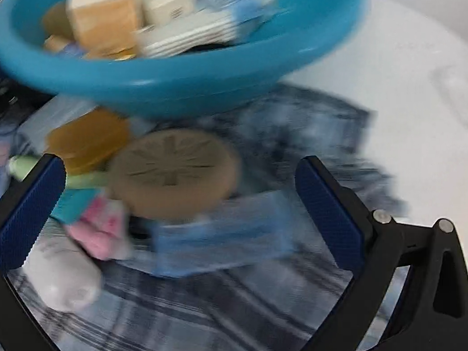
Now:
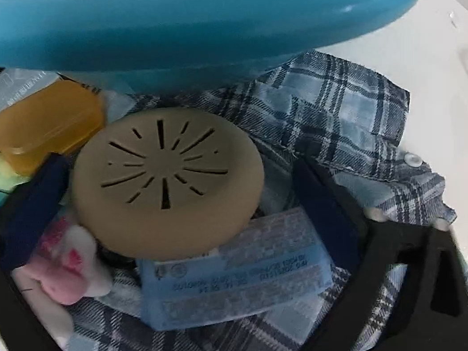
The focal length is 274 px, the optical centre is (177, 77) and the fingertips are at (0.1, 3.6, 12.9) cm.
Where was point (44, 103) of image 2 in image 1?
[87, 124]
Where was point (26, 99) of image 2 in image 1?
[73, 121]
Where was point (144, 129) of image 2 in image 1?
[159, 142]
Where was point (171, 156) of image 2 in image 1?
[176, 158]
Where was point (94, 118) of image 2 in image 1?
[124, 135]
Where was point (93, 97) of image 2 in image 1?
[123, 121]
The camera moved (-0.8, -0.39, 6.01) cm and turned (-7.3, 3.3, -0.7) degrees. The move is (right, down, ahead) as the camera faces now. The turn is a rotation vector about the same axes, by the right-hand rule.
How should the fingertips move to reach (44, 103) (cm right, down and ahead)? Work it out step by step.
In image 1: (87, 124)
Lens distortion: too large to triangulate
Estimated depth ≈ 13.8 cm
Right of the camera ≈ -7.3 cm
Down from the camera ≈ 1.4 cm
From the fingertips = (right, down, depth) - fingertips = (-7.3, 1.4, 13.8) - (0.1, 3.6, 12.9) = (-7.4, -2.2, 0.9) cm
Would closing now pinch that exact spot? no
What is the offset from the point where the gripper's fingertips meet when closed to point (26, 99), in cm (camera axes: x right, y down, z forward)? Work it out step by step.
In image 1: (73, 121)
Lens distortion: too large to triangulate
Estimated depth ≈ 14.0 cm
Right of the camera ≈ -8.7 cm
Down from the camera ≈ 1.2 cm
From the fingertips = (right, down, depth) - fingertips = (-8.7, 1.2, 14.0) - (0.1, 3.6, 12.9) = (-8.8, -2.4, 1.1) cm
Would closing now pinch that exact spot? no
